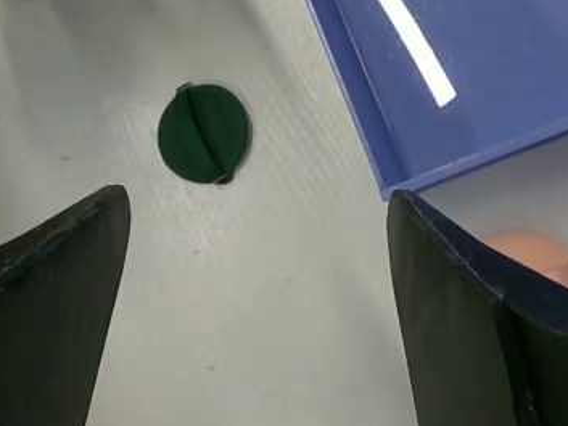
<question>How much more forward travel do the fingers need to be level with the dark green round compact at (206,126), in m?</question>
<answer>0.135</answer>
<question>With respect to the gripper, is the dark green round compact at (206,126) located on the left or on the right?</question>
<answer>left</answer>
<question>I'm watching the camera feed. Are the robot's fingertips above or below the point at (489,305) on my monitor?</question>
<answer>above</answer>
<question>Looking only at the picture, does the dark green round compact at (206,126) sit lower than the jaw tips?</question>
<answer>no</answer>
